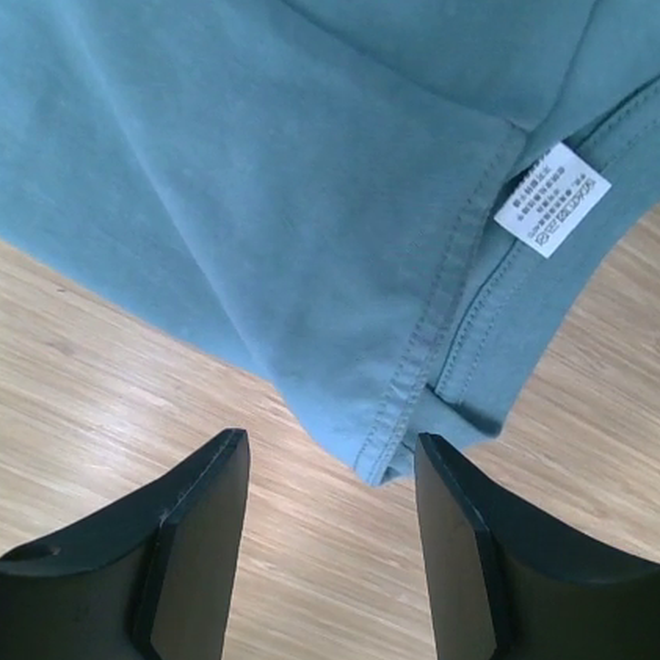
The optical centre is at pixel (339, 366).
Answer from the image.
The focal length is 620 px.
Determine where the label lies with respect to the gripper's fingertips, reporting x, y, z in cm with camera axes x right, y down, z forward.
(6.2, -6.5, 1.3)
